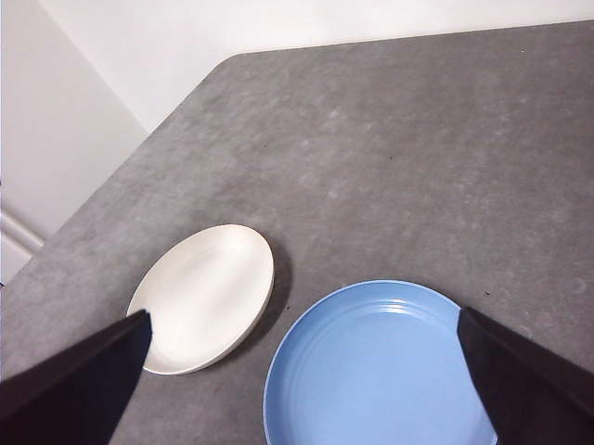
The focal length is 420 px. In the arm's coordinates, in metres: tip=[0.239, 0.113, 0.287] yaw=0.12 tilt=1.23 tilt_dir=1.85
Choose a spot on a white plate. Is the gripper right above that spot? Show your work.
White plate: pixel (206, 297)
Spot straight below the gripper: below the image
Error right in the image ≈ -0.238 m
Error up in the image ≈ 0.241 m
Image right, in the arm's axes = (cos(yaw), sin(yaw)) = (cos(0.12), sin(0.12)) = (0.993, 0.120)
Image up, in the arm's axes = (-sin(yaw), cos(yaw)) = (-0.120, 0.993)
Move = error right * image right + error up * image up = -0.238 * (0.993, 0.120) + 0.241 * (-0.120, 0.993) = (-0.265, 0.211) m
New position = tip + move = (0.239, 0.113) + (-0.265, 0.211) = (-0.026, 0.324) m
Length of the move = sqrt((-0.265)^2 + 0.211^2) = 0.339 m
Lined up (within 0.02 m)? 0.339 >= 0.02, so no
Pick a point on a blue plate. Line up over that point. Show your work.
Blue plate: pixel (380, 372)
Spot straight below the gripper: below the image
Error right in the image ≈ -0.040 m
Error up in the image ≈ 0.112 m
Image right, in the arm's axes = (cos(yaw), sin(yaw)) = (cos(0.12), sin(0.12)) = (0.993, 0.120)
Image up, in the arm's axes = (-sin(yaw), cos(yaw)) = (-0.120, 0.993)
Move = error right * image right + error up * image up = -0.040 * (0.993, 0.120) + 0.112 * (-0.120, 0.993) = (-0.053, 0.106) m
New position = tip + move = (0.239, 0.113) + (-0.053, 0.106) = (0.186, 0.219) m
Length of the move = sqrt((-0.053)^2 + 0.106^2) = 0.119 m
Lined up to begin with (within 0.02 m)? 0.119 >= 0.02, so no
